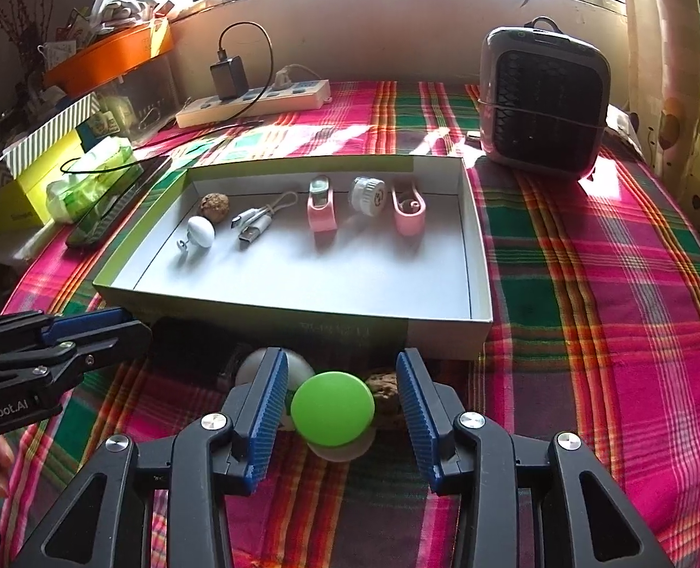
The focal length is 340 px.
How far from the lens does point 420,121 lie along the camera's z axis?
36.0 centimetres

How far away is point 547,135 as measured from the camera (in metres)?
0.226

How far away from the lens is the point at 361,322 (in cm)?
14.7

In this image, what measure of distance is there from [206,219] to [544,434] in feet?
0.879

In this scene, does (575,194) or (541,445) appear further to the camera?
(575,194)

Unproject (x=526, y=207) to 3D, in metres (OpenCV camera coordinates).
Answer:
(0.143, -0.061, 0.239)

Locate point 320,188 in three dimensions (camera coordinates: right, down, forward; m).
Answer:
(-0.021, -0.070, 0.237)

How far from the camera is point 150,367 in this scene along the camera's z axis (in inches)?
6.99

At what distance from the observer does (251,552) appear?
0.109 meters

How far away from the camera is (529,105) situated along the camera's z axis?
0.710 feet

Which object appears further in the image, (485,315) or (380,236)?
(380,236)

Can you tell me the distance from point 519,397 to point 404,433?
0.061 m

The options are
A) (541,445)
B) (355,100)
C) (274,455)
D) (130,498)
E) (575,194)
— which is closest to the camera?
(130,498)

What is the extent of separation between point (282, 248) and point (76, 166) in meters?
0.345

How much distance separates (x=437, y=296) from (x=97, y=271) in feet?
0.958

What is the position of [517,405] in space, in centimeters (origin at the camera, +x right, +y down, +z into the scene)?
(8.3, 6.1, 14.4)

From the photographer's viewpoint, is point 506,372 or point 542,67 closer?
point 506,372

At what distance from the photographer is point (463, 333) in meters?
0.143

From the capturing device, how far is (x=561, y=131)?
21.7 centimetres

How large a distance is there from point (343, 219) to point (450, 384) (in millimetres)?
141

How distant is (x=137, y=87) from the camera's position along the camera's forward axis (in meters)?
0.451

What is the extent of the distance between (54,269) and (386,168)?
1.189ft

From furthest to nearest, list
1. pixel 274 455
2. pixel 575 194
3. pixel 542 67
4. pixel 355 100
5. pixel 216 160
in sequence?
pixel 355 100 > pixel 216 160 > pixel 575 194 > pixel 542 67 > pixel 274 455
